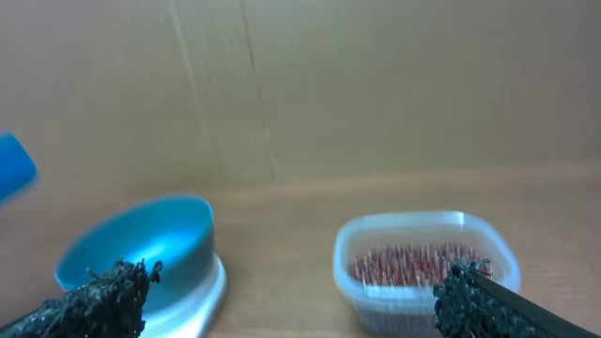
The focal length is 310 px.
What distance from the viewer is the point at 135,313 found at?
87mm

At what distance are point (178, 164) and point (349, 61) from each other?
438 millimetres

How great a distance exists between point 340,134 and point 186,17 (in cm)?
36.8

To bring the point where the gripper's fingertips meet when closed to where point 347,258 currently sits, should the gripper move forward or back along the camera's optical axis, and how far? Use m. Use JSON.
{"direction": "forward", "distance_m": 0.237}

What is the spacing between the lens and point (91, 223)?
0.638m

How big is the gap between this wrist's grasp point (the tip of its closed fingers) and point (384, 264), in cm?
25.7

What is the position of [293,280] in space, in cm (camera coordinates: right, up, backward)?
(-0.6, -14.4, -38.9)

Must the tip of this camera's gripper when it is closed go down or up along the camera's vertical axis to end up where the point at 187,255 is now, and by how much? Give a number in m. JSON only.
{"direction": "down", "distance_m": 0.055}

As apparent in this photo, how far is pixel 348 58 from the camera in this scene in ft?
1.811

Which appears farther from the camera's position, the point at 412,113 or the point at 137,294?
the point at 412,113

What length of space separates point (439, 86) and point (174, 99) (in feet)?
1.713

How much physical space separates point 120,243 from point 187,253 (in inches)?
6.12

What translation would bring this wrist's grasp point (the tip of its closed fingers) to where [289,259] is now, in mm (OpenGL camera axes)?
(-11, -94, -333)

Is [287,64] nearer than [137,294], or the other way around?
[137,294]

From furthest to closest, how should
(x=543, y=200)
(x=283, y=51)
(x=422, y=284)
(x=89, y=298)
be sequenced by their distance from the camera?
1. (x=283, y=51)
2. (x=543, y=200)
3. (x=422, y=284)
4. (x=89, y=298)

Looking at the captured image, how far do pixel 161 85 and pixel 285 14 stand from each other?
295 millimetres

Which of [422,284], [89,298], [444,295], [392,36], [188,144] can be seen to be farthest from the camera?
[188,144]

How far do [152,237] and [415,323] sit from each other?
1.140 ft

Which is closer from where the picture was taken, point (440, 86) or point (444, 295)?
point (444, 295)

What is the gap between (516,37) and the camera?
1.618 feet

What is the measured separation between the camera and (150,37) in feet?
1.951

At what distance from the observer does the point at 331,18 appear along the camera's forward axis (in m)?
0.530

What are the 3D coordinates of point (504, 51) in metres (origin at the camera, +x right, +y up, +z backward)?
(0.346, 0.194, -0.504)

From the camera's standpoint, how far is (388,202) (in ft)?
1.702

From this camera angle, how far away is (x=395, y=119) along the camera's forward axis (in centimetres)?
58.1

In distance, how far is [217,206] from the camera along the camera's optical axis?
0.618 metres

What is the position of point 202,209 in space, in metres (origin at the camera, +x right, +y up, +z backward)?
(-0.124, -0.055, -0.395)
